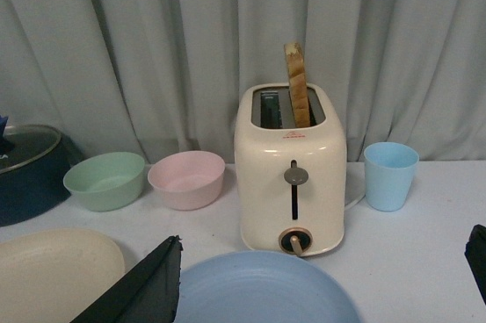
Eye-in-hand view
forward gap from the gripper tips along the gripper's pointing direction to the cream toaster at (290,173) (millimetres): 224
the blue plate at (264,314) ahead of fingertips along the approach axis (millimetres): 158
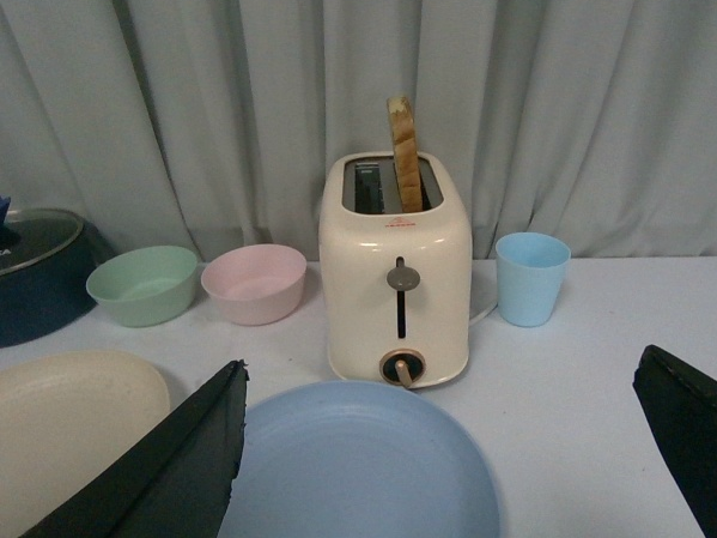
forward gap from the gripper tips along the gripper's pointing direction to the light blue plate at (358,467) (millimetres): 158
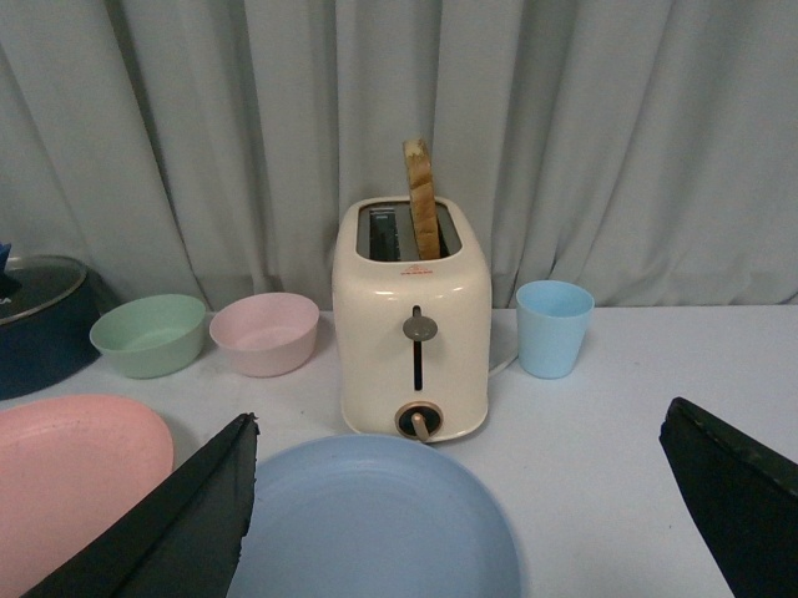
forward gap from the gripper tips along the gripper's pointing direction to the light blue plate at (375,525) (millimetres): 159
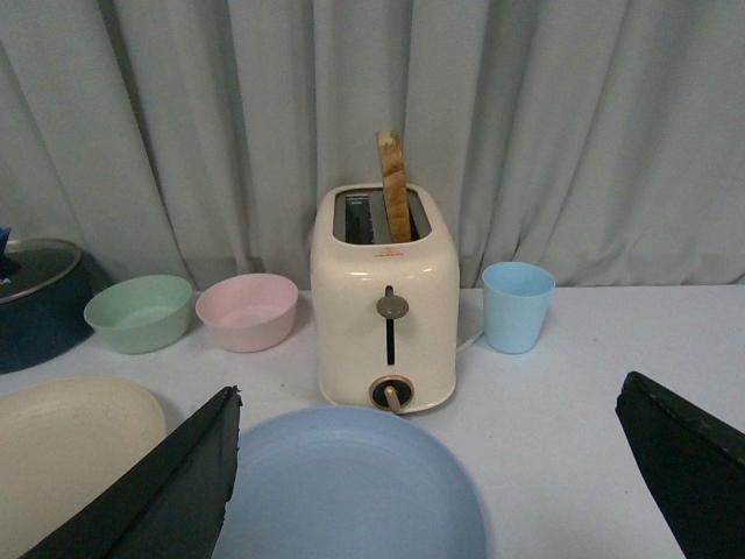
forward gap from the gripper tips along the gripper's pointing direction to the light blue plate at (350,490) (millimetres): 158
